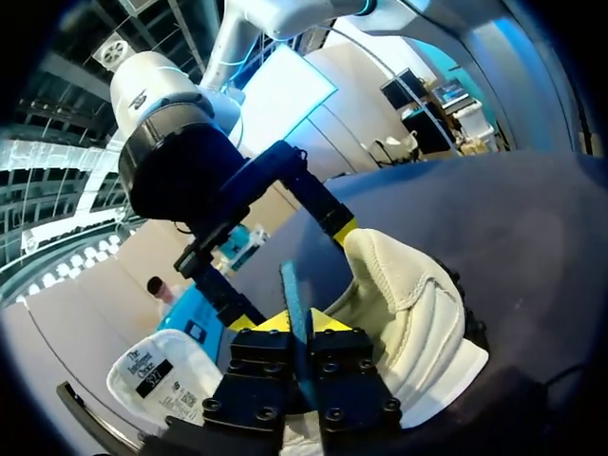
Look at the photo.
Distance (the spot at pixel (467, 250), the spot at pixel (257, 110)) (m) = 1.970
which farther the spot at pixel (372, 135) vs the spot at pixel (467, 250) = spot at pixel (372, 135)
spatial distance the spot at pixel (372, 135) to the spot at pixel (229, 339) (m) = 2.330
